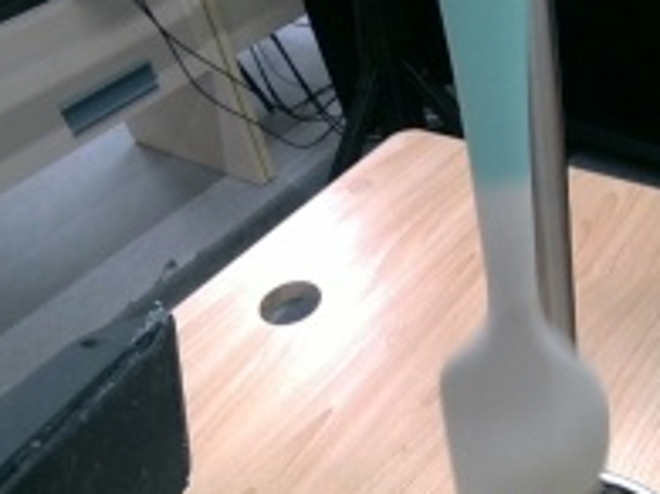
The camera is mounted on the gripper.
Please tell me the depth of the point at (397, 252) as seen from the camera. Give it in m. A rough figure will do. Number only.

0.6

Which object has the greater depth, the point at (462, 309) or the point at (289, 82)?

point at (289, 82)

If you measured straight from the point at (397, 252) to the point at (289, 82) with a ruler, what would you get? Give it in m. A rough figure will do. Number only.

1.7

